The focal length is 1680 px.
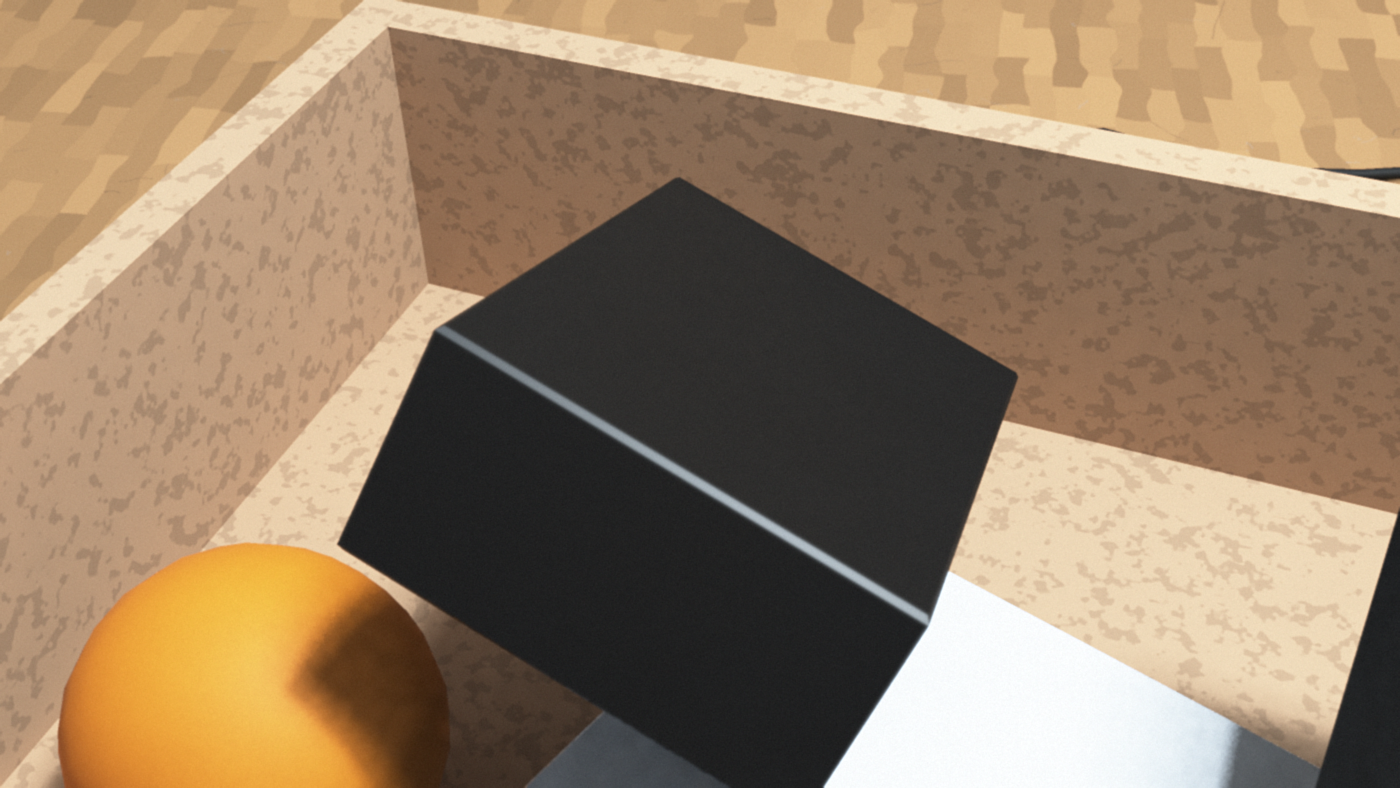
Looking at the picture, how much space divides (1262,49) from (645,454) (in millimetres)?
365

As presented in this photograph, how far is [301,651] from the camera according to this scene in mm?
255

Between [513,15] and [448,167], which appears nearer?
[448,167]

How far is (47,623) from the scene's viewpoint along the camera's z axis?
1.018 ft

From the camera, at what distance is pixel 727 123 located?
35.6 centimetres

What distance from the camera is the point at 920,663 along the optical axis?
0.275m

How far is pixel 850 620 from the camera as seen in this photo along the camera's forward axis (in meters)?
0.206

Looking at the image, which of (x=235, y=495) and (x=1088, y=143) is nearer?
(x=1088, y=143)

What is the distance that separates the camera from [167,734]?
24.8 centimetres

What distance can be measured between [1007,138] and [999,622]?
0.105m

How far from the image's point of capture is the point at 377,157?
15.11 inches

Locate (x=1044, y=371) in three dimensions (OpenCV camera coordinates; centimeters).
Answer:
(7.5, -0.5, 36.6)

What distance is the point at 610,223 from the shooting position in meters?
0.268

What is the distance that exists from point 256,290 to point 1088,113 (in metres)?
0.250

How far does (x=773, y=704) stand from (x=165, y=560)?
0.573ft

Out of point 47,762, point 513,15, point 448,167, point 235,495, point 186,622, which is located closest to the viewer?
point 186,622

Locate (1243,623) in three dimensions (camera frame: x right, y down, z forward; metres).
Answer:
(0.108, 0.045, 0.332)
